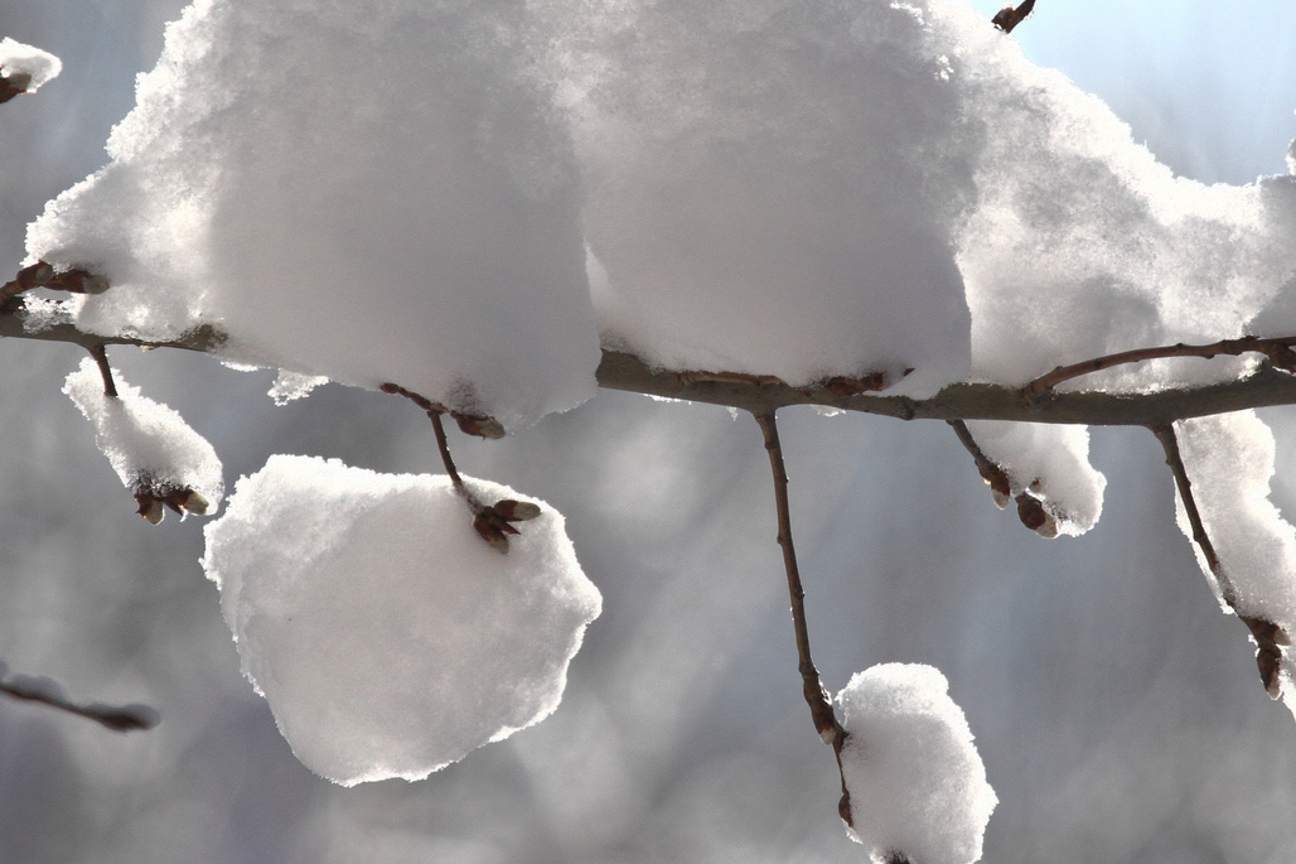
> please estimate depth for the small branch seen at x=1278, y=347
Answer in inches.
The small branch seen at x=1278, y=347 sits about 6.4 in away.
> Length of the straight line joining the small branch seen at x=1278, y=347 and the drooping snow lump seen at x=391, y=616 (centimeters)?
Best guess: 11.4 cm.
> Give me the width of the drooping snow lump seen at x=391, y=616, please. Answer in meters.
About 0.049 m, judging by the image.
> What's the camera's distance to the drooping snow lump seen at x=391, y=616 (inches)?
Approximately 7.2 in.
